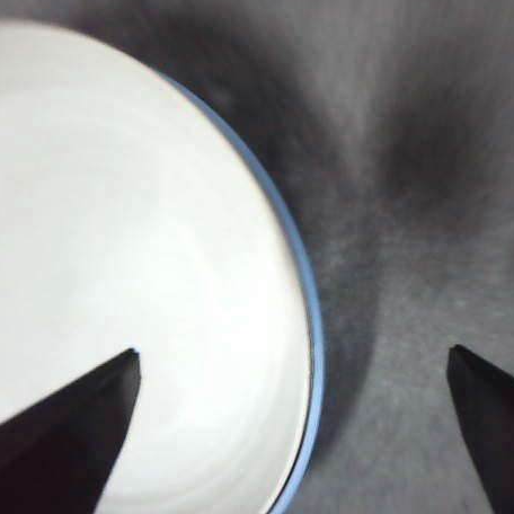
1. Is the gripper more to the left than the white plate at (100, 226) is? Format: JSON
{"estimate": false}
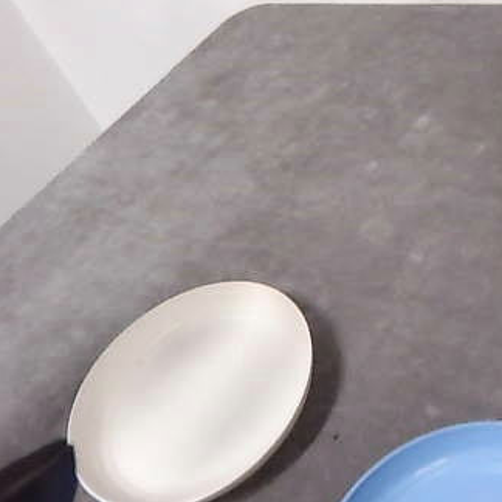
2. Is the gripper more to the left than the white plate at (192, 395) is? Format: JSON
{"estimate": false}
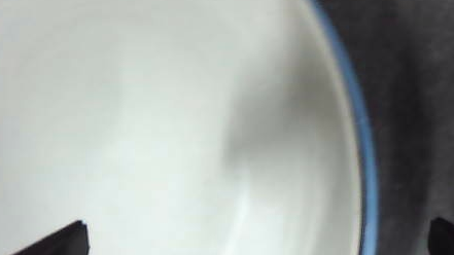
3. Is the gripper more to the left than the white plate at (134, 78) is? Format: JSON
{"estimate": false}
